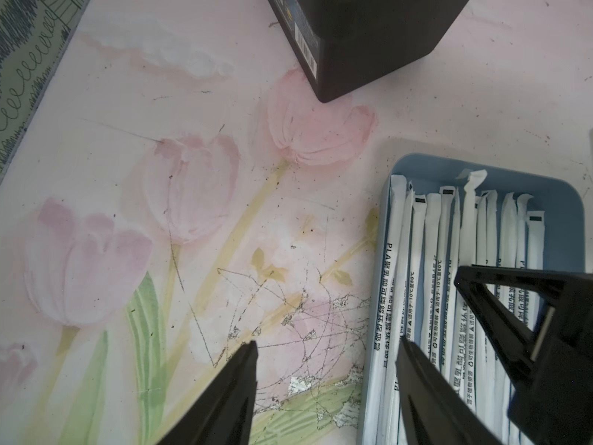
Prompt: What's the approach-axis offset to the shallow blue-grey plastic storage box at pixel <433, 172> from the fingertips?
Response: 0.172 metres

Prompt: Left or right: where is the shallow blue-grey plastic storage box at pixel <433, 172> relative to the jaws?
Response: right

